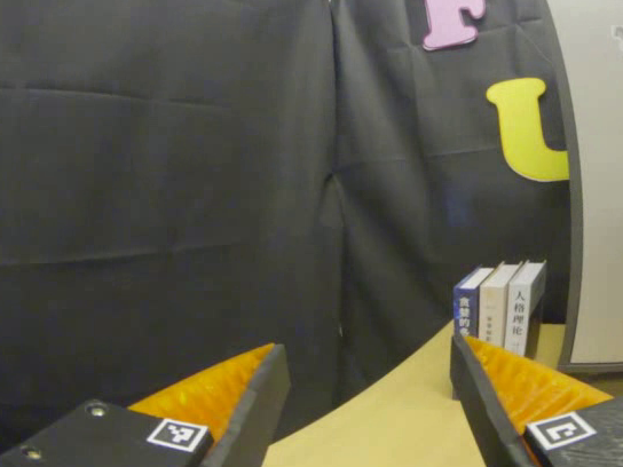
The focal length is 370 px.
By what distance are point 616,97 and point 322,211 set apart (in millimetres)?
900

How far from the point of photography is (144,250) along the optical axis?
76.3cm

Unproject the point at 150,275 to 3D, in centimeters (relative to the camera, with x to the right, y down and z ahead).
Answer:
(-36.5, 12.0, 77.4)

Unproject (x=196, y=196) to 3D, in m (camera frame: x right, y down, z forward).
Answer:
(-0.278, -0.092, 0.847)

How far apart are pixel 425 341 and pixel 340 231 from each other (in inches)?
20.64

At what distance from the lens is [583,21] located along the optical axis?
0.303 m

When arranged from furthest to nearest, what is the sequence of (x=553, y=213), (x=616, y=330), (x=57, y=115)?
(x=553, y=213) → (x=57, y=115) → (x=616, y=330)

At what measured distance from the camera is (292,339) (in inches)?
41.82

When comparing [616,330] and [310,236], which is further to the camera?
[310,236]

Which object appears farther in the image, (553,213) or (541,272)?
(553,213)

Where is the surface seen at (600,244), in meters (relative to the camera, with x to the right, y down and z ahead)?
(0.374, 0.036, 0.374)

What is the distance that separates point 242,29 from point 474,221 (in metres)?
0.940

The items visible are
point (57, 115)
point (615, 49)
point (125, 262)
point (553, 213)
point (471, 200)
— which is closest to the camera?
point (615, 49)

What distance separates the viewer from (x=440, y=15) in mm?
899

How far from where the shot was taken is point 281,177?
102.0 cm

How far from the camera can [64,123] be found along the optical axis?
596mm

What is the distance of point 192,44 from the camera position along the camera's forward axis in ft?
2.571

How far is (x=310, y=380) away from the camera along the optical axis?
1.114 meters

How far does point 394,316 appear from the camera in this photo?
1.210 m

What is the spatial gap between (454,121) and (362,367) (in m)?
1.064

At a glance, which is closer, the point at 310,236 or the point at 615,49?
the point at 615,49

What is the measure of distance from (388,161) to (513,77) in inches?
19.05

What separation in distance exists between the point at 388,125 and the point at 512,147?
15.48 inches
